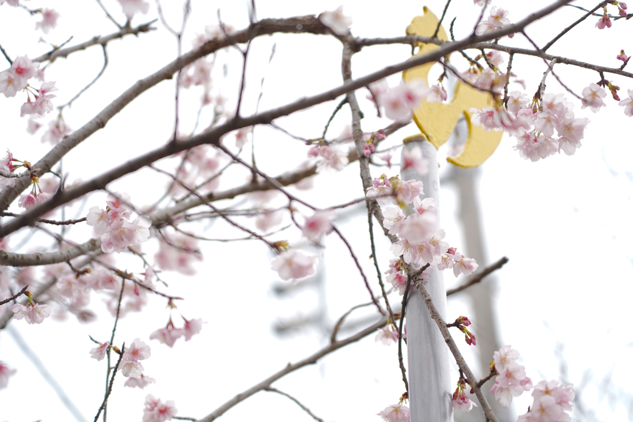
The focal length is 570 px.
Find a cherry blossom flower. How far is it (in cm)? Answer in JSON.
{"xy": [294, 264], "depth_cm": 42.1}
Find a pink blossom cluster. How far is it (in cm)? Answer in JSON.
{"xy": [538, 123], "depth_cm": 47.2}
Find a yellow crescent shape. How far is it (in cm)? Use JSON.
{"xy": [453, 110], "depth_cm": 54.4}
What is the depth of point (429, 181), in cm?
48.5
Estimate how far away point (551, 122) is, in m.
0.476
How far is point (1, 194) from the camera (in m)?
0.481
